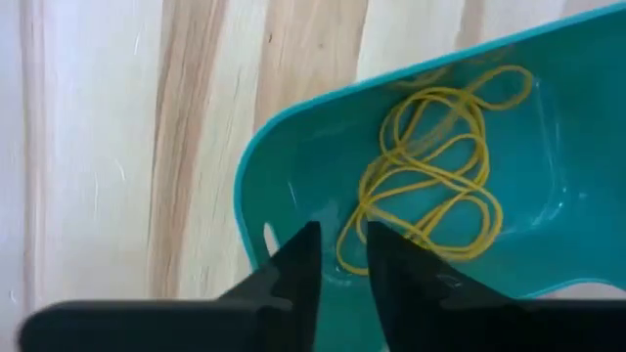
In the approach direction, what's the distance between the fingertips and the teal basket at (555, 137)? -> 2.1 inches.
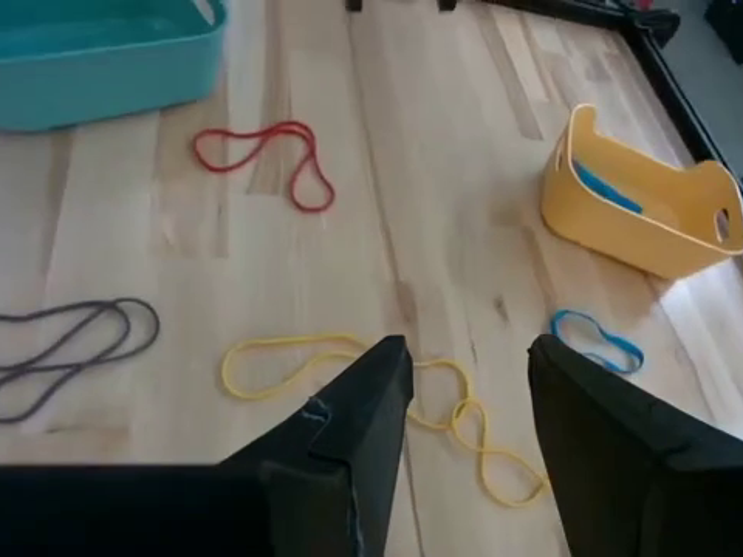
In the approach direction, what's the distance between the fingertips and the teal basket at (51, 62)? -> 7.3 inches.
